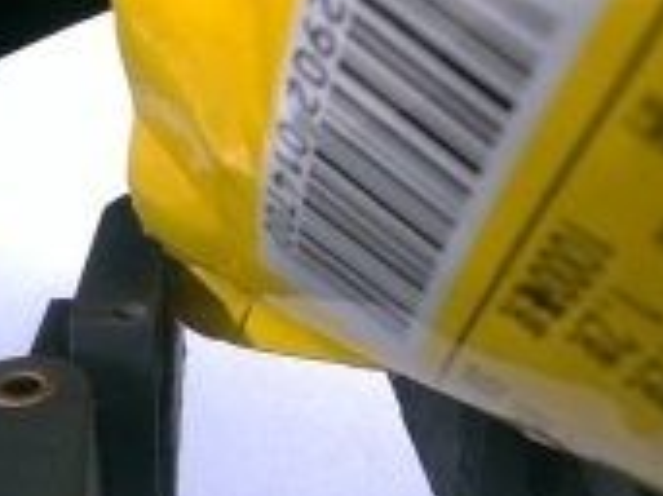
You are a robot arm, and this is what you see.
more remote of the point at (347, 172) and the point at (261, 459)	The point at (261, 459)
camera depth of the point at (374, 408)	9.4 inches
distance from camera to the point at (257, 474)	9.0 inches
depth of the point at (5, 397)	2.7 inches
